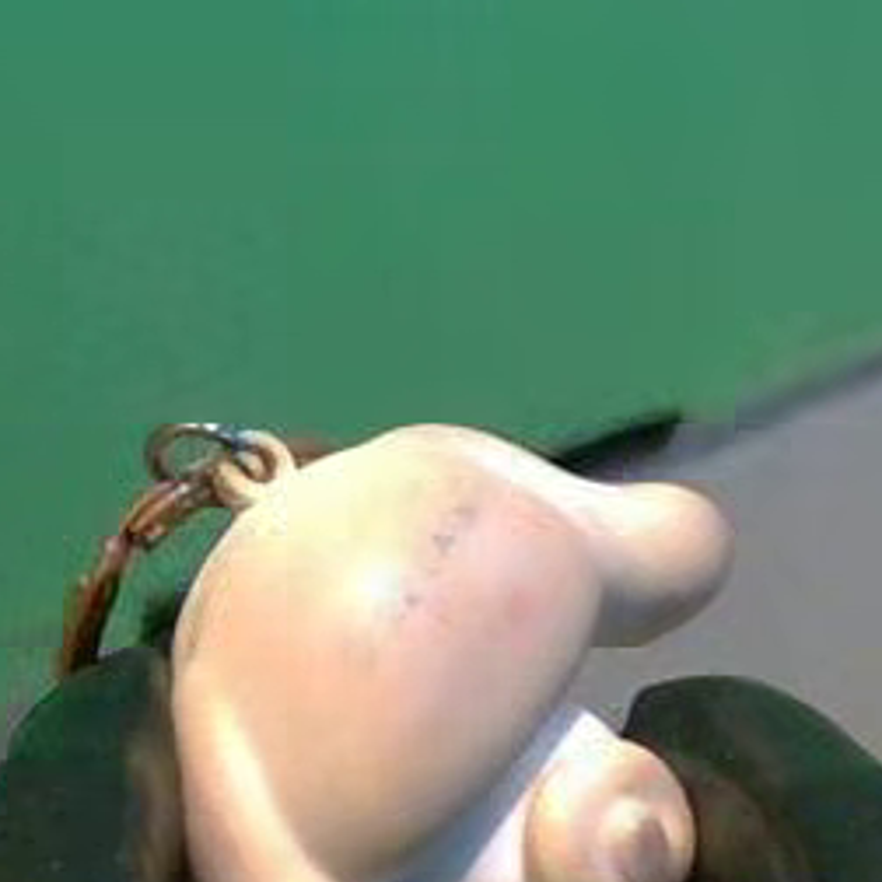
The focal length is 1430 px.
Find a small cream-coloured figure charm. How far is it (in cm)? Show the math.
Pixel: (421, 838)
Opposite edges: (184, 768), (691, 832)
Size in pixels = √((691 - 184)² + (832 - 768)²) = 511 px
Real size ≈ 3.0 cm
Depth = focal length × real size / size in pixels = 1430 × 3.0 / 511 = 8.4 cm
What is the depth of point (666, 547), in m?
0.096
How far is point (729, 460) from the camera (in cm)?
43.2
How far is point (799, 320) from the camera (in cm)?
41.3
